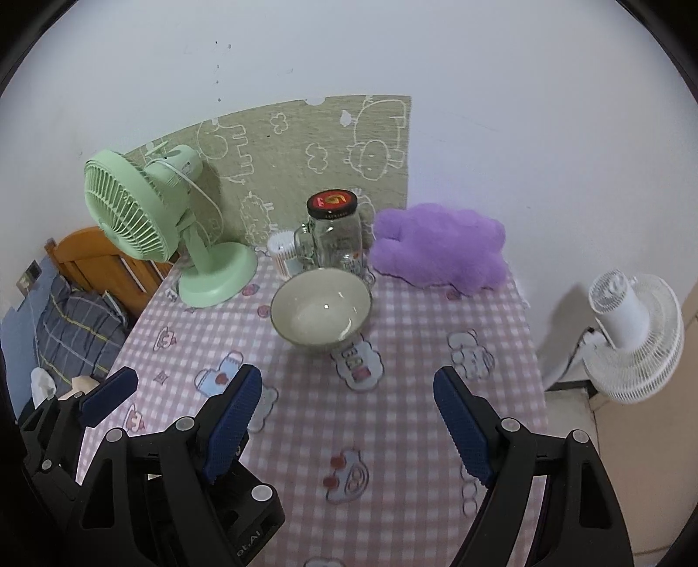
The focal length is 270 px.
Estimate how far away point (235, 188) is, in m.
0.445
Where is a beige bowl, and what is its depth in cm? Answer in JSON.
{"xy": [323, 305], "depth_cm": 36.9}
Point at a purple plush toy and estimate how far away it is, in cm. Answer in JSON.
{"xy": [425, 244], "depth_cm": 38.2}
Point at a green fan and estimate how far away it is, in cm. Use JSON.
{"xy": [141, 209], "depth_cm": 23.9}
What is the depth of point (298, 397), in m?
0.317
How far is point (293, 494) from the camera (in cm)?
23.4
